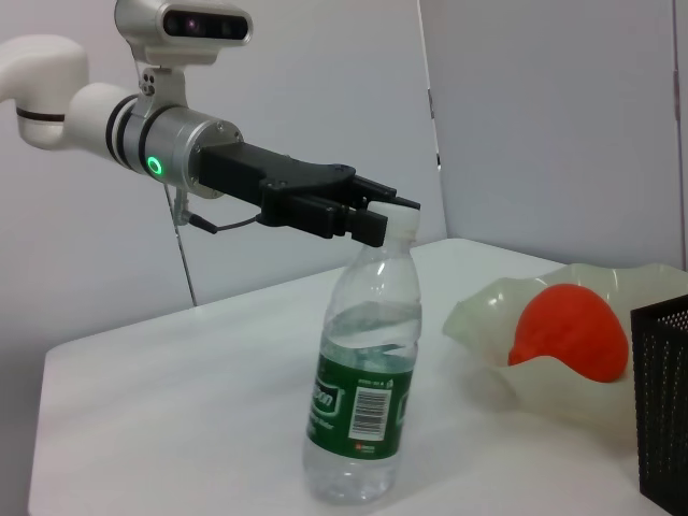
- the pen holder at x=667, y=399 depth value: 334 mm
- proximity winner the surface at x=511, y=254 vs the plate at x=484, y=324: the plate at x=484, y=324
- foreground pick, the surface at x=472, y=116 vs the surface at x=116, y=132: the surface at x=116, y=132
